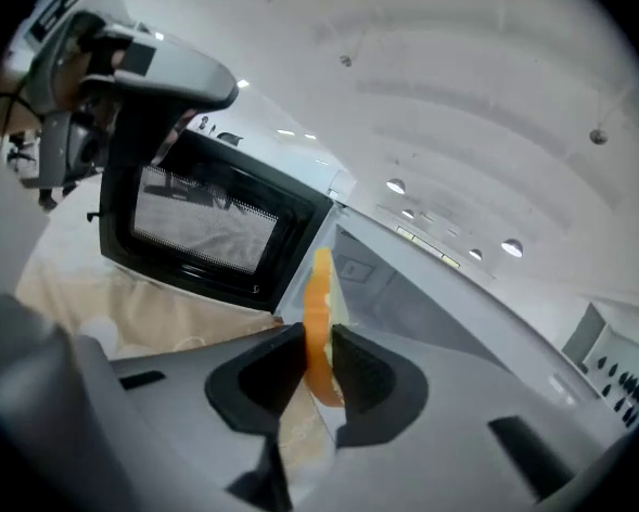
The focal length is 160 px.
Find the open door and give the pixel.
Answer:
(204, 227)

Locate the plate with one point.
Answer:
(318, 296)

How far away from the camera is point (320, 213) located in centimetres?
23.8

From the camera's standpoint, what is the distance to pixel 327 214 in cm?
23.9

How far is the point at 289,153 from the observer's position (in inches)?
234.45

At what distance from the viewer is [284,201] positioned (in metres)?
0.225
